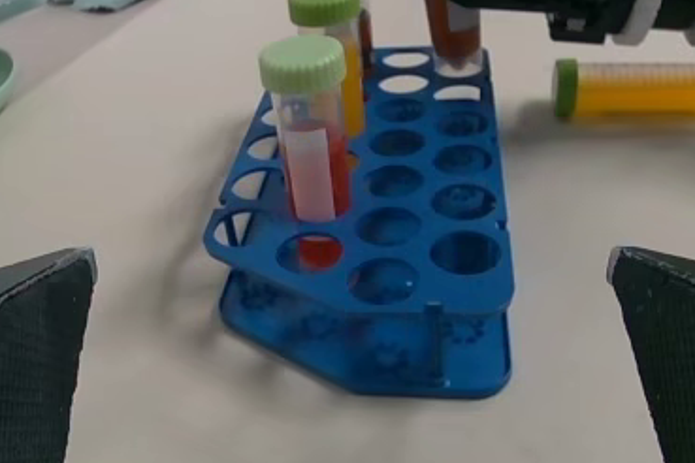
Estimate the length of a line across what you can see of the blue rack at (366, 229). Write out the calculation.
Real size ≈ 12.5 cm
Edges: (207, 247), (506, 214)
Size in pixels = √((506 − 207)² + (247 − 214)²) = 301 px
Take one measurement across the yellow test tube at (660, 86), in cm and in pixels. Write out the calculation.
Real size ≈ 3.2 cm
Edges: (660, 64), (660, 119)
Size in pixels = 119 − 64 = 55 px
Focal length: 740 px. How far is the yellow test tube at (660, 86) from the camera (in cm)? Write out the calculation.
Depth = focal length × real size ÷ size in pixels = 740 × 3.2 ÷ 55 = 43.1 cm
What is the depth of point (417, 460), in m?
0.264
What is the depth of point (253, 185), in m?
0.387
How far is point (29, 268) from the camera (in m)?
0.089
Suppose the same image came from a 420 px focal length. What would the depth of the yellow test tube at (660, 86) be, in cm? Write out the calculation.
Depth = focal length × real size ÷ size in pixels = 420 × 3.2 ÷ 55 = 24.4 cm
